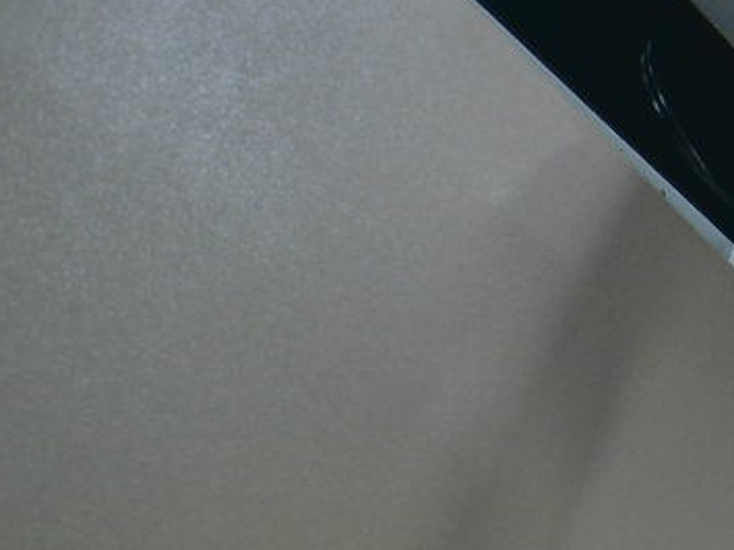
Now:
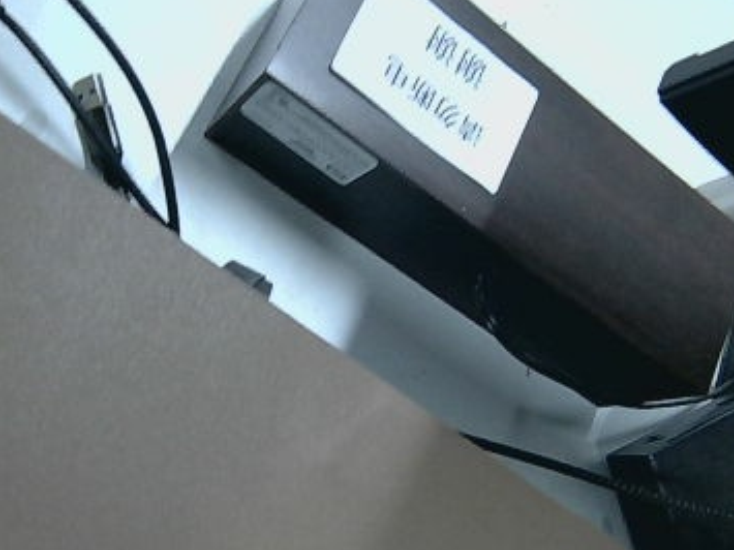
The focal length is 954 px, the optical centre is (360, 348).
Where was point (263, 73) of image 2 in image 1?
out of view
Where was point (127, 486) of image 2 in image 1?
[253, 187]
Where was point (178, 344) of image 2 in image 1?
[328, 6]
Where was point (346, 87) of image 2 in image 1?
out of view
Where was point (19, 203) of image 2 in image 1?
out of view
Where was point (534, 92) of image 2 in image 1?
out of view
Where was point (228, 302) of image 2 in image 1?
out of view
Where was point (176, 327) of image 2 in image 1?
out of view
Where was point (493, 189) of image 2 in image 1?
out of view
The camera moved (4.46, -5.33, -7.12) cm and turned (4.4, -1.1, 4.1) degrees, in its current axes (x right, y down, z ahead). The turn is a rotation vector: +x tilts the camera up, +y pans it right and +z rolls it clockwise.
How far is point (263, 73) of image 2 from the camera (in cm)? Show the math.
Match in image 1: out of view, so can't triangulate
Depth by eye: about 33.5 cm
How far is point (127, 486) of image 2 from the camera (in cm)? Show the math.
Match in image 1: (253, 187)
Lens distortion: small
Corrected for the turn = (253, 187) rotated by (-4.4, 1.1, -4.1) degrees = (264, 269)
Parallax in y = 269 - 486 = -217 px
Pixels from centre = 269 - 348 = -79 px
Depth = (focal length * move down - pixels from centre * move ahead) / parallax = (954 * (-5.33) - (-79) * (-7.12)) / (-217) = (-5084.82 - 562.48) / (-217) = -5647.3 / (-217) = 26.0 cm
